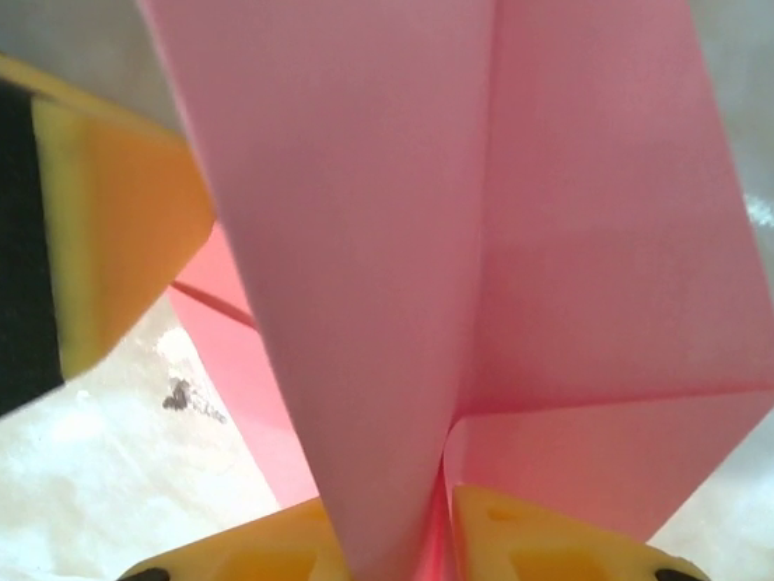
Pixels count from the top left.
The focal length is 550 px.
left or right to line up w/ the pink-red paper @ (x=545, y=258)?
Right
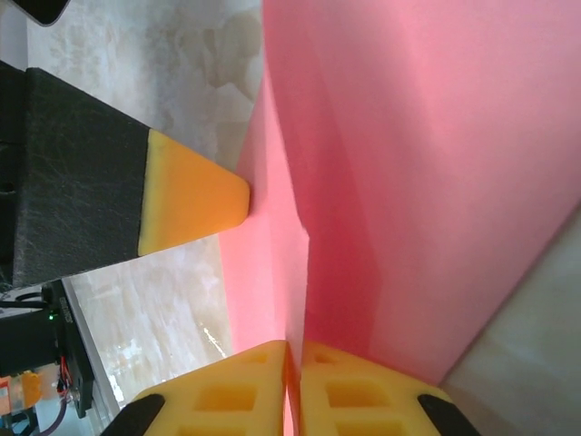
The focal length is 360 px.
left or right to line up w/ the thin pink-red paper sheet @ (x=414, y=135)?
Right
